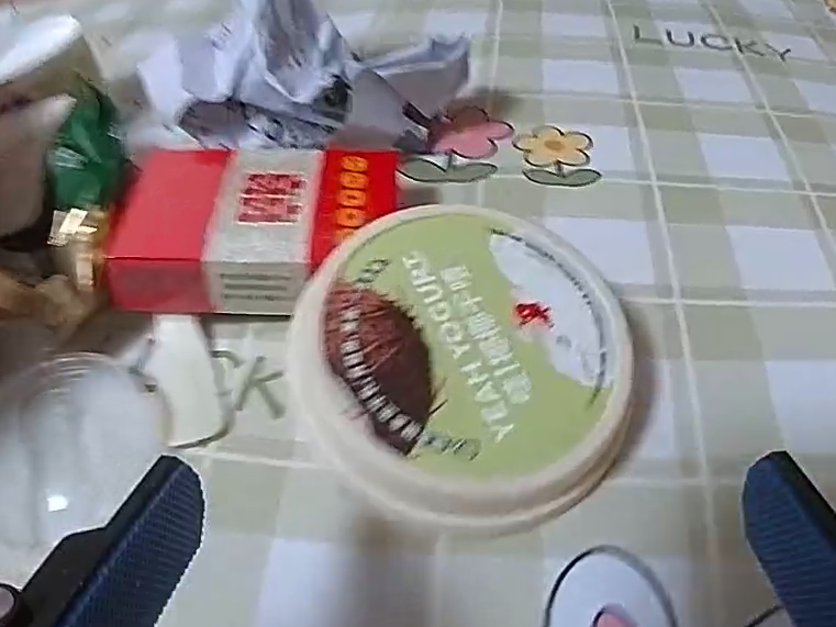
Looking at the round paper lid near x=459, y=357, how wide is it? (Unit: centimetres) Just the number.
=> 8.3
What is the depth value of the red box near x=214, y=233? (Unit: centimetres) Just the number.
=> 18.8
Judging from the image, how far is the red box near x=214, y=233 from the round paper lid near x=459, y=357? (Unit: centimetres) Just the number.
=> 8.6
What is the distance between the camera and the round paper lid near x=459, y=357? (Unit: centimetres) Just the number.
=> 15.6
